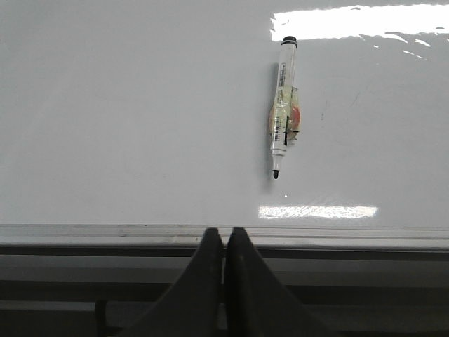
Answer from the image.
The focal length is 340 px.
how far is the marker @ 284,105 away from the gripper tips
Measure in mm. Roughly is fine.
229 millimeters
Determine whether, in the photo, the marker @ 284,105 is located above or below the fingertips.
above
